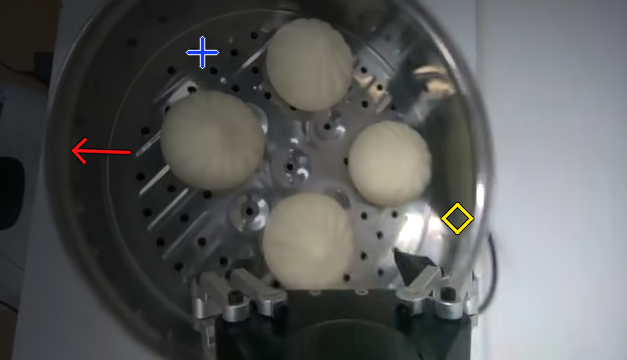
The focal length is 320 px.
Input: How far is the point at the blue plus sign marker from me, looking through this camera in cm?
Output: 26.8 centimetres
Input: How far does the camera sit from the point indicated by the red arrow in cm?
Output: 18.7 centimetres
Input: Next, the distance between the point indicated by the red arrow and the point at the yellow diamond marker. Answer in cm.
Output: 27.3 centimetres
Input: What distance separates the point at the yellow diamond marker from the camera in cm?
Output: 26.4 centimetres
